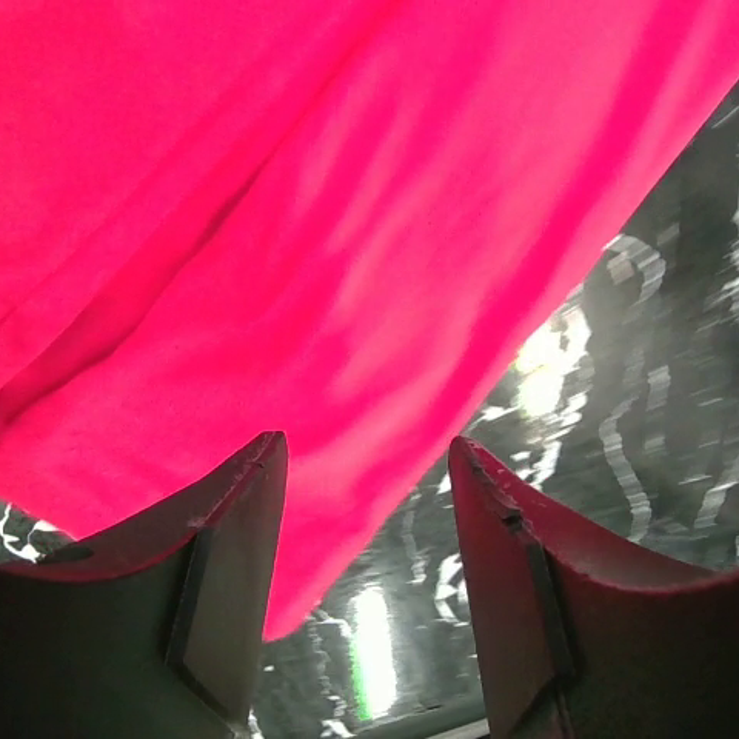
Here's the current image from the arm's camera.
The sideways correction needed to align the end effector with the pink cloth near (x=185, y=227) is 6.0 centimeters left.
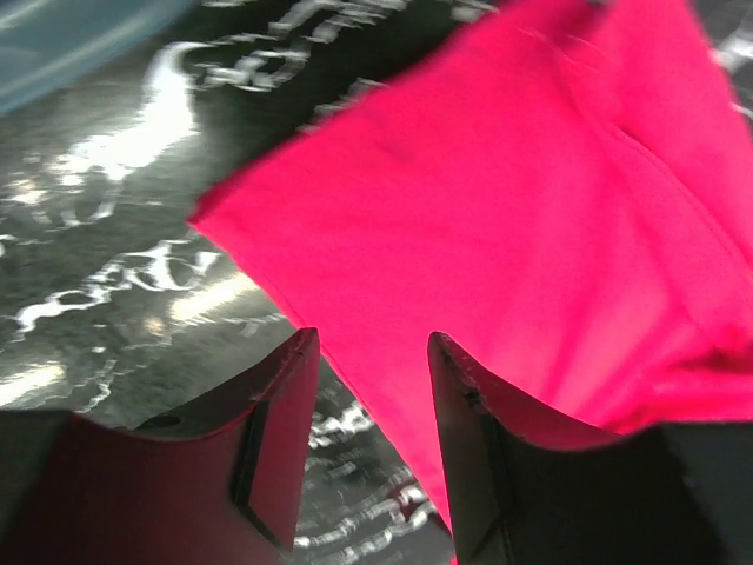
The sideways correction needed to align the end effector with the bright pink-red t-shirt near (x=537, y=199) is 8.4 centimeters right.
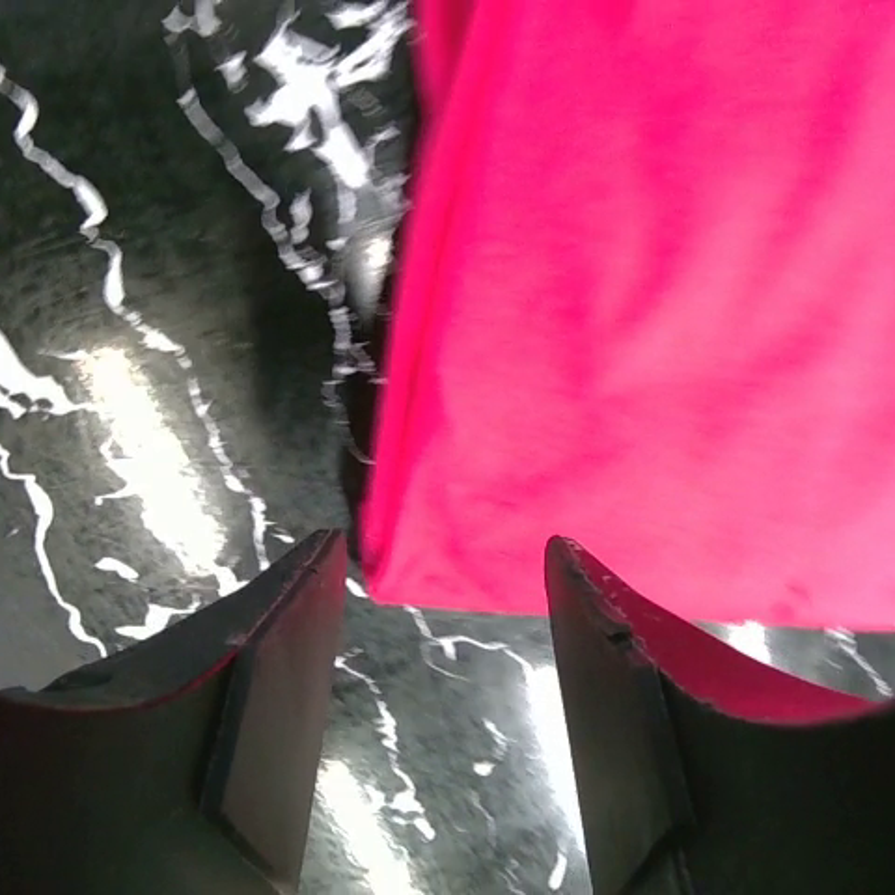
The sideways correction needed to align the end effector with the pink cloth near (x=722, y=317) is 7.2 centimeters right.
